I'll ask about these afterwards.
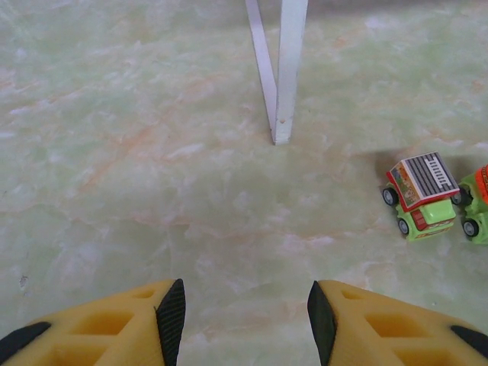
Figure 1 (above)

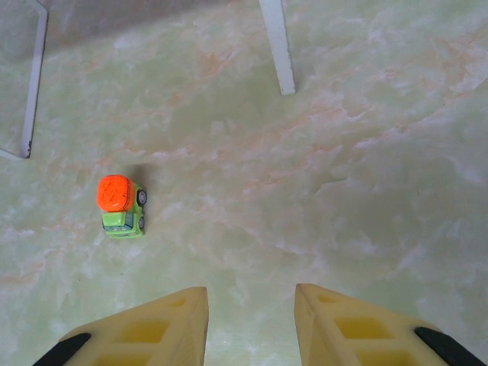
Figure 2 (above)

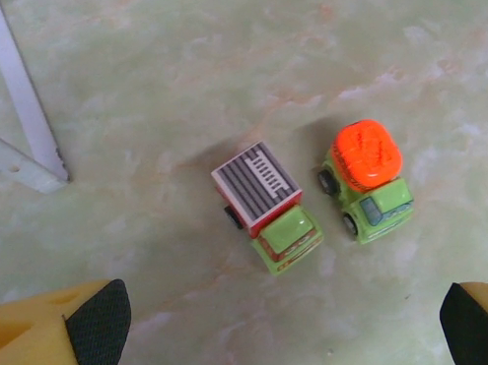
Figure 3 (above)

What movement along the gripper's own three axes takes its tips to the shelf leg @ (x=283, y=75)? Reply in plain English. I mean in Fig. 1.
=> 0.019 metres right, 0.043 metres up and 0.107 metres forward from the fingertips.
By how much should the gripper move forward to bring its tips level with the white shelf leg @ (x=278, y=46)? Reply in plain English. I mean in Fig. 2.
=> 0.149 metres more.
